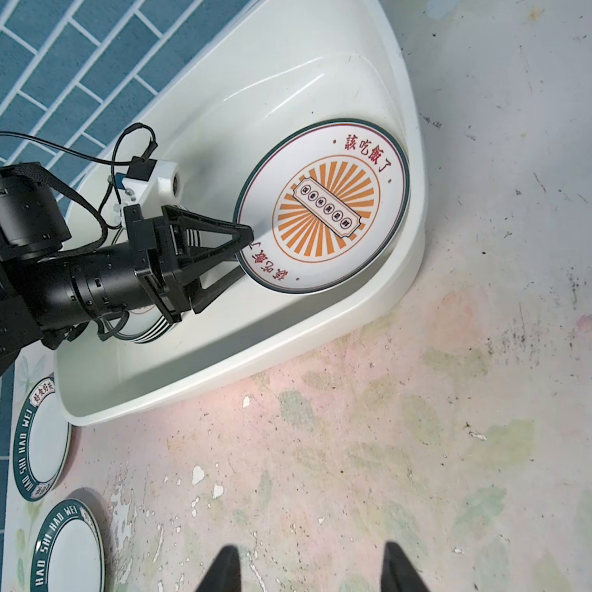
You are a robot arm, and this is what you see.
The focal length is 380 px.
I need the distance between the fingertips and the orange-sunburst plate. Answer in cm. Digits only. 34
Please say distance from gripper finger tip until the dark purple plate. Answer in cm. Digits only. No dark purple plate in this image.
